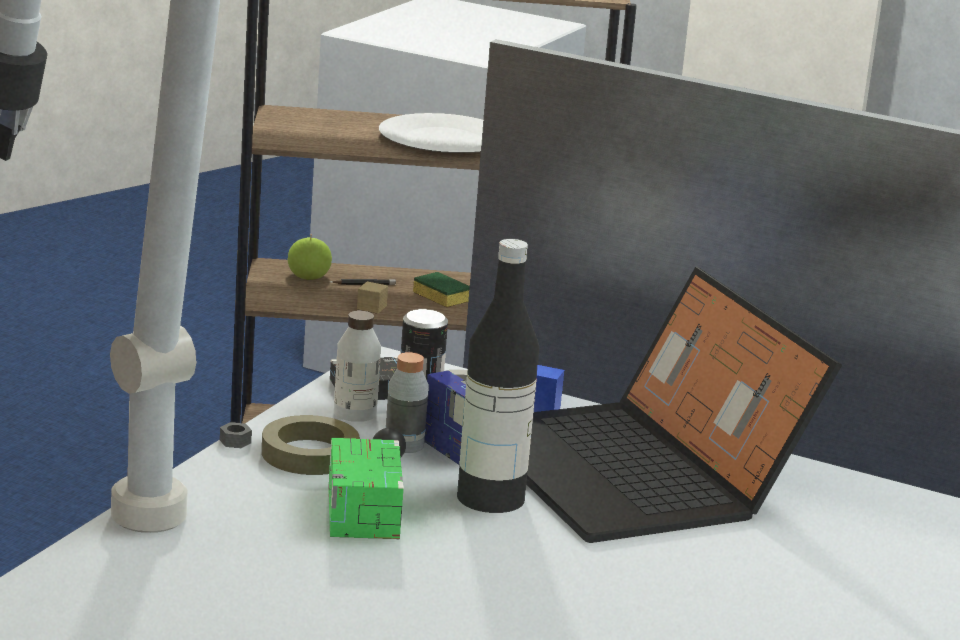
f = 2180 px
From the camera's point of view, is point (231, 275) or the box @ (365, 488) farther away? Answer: The more distant is point (231, 275).
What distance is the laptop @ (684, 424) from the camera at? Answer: Roughly 2.57 m from the viewpoint.
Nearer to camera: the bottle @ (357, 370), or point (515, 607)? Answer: I'd say point (515, 607).
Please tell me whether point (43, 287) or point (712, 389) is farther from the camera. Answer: Probably point (43, 287).
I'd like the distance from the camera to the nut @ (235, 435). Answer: Approximately 2.50 m.
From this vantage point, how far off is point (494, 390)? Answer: Roughly 2.35 m from the viewpoint.
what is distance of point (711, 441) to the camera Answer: The depth is 2.52 m.
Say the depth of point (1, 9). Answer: Approximately 2.35 m.
